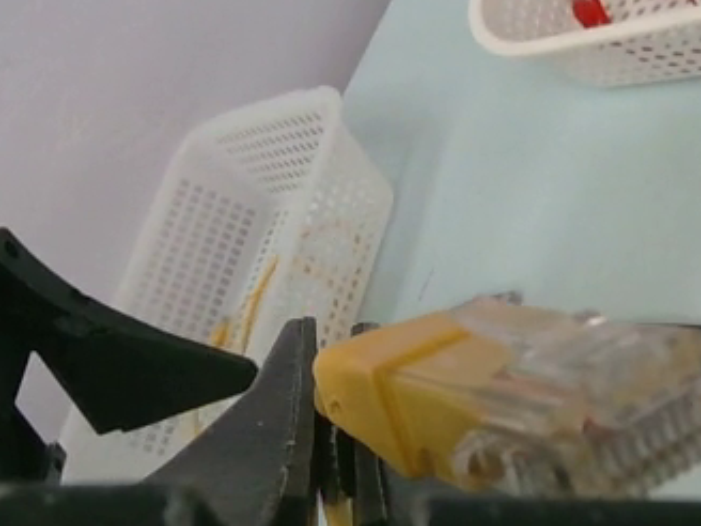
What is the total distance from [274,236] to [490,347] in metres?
0.708

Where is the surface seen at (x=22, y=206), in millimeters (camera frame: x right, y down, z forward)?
(-292, -50, 738)

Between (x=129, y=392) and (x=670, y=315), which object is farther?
(x=670, y=315)

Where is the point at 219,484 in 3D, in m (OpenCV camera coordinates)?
(-0.012, 0.021, 0.078)

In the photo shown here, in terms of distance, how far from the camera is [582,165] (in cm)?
53.7

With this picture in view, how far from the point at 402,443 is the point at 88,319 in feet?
0.858

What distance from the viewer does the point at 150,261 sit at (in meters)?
0.769

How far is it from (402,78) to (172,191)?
238 millimetres

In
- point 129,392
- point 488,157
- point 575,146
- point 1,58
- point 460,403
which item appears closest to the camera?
point 460,403

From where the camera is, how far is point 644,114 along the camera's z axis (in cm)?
51.5

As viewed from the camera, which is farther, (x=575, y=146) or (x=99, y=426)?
(x=575, y=146)

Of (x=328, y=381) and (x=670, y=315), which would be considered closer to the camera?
(x=328, y=381)

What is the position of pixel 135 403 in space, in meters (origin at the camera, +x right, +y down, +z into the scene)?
(-0.089, 0.058, 0.346)

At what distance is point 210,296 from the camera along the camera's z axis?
2.595 ft

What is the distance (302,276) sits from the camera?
0.589 m

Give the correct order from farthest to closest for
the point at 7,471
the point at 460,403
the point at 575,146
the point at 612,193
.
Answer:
1. the point at 575,146
2. the point at 612,193
3. the point at 7,471
4. the point at 460,403

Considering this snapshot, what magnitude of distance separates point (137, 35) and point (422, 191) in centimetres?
30.9

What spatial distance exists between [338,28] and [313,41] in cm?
3.3

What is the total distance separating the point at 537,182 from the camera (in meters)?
0.562

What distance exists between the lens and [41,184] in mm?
743

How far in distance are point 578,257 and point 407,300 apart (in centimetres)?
14.7

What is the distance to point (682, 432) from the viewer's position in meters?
0.079

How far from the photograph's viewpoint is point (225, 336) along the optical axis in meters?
0.777
